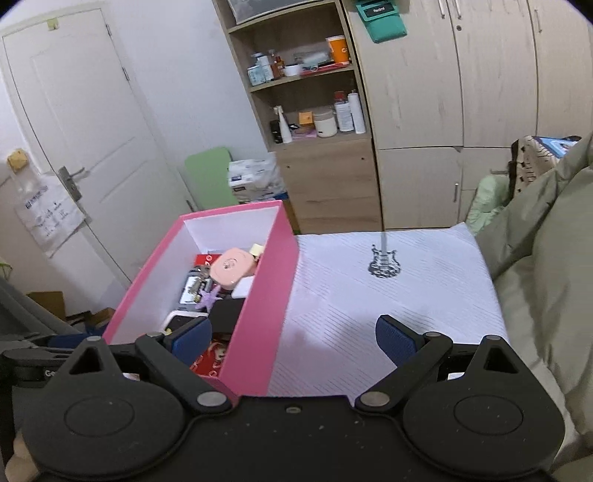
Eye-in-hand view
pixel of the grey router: No grey router in this image
